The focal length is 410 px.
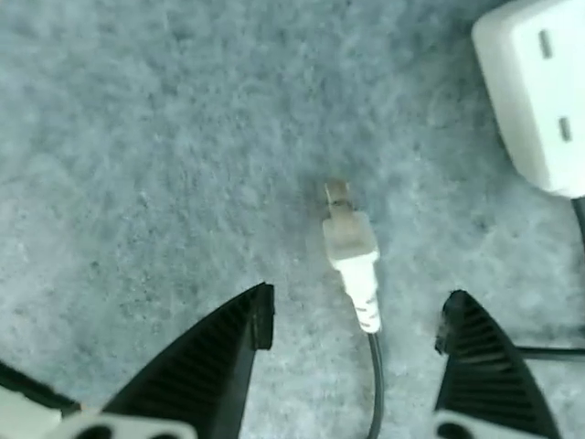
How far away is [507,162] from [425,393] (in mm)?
93

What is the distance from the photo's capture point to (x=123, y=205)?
0.130 metres

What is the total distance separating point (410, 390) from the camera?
6.30 inches

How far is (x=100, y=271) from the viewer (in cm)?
13.9

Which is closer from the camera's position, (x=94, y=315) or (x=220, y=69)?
(x=220, y=69)

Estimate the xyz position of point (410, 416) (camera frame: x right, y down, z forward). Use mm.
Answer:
(43, 78, 165)

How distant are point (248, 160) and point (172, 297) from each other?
0.056 metres

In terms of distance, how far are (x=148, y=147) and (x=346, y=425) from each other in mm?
130

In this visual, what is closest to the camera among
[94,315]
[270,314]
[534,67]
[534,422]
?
[534,422]

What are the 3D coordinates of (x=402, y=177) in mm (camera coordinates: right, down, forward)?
(31, -13, 127)

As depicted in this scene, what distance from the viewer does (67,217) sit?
0.432ft

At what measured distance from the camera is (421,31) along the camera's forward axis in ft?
0.367

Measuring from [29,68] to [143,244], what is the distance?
0.059 metres

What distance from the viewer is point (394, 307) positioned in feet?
0.478

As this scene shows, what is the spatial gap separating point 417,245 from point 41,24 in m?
0.126

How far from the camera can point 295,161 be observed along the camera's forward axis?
12.5 centimetres

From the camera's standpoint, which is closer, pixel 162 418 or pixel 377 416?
pixel 162 418

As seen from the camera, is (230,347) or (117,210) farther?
(117,210)

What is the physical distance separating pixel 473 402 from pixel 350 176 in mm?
70

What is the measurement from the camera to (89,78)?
0.115 meters

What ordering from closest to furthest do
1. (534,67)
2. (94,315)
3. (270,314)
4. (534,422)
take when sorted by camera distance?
(534,422), (534,67), (270,314), (94,315)

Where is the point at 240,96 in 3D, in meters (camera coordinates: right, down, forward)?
(-0.018, -0.035, 0.118)

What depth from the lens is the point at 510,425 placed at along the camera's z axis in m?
0.075
